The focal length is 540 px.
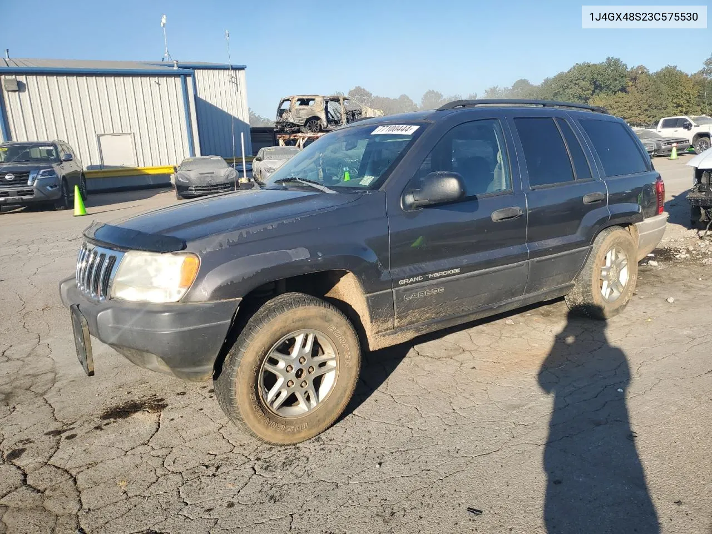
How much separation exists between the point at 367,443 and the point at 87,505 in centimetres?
144

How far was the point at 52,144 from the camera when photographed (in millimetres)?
14523

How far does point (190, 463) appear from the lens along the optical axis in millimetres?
2904

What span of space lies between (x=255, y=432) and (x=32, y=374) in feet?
7.06

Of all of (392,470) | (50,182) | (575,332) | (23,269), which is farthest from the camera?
(50,182)

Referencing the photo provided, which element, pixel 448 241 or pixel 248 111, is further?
pixel 248 111

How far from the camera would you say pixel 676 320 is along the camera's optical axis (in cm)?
485

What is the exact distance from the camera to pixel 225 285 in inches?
109

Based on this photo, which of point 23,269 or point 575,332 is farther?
point 23,269

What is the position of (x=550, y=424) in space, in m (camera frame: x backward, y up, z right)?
(-3.16, -0.92, 1.14)

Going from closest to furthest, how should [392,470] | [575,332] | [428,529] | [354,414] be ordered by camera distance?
1. [428,529]
2. [392,470]
3. [354,414]
4. [575,332]

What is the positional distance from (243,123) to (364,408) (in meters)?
26.0

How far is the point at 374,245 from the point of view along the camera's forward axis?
324 cm

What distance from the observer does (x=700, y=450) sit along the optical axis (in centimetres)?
284

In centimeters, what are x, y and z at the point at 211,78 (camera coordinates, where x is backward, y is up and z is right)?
(-2645, 922, -707)

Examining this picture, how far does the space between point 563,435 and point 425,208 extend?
61.5 inches

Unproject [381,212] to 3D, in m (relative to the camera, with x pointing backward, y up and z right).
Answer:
(-3.28, 0.33, 0.15)

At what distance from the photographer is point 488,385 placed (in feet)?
12.1

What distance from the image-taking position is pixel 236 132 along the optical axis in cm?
2675

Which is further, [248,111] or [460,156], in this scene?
[248,111]

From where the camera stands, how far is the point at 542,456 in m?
2.84

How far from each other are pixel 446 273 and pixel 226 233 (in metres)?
1.48

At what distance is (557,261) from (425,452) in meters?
2.10
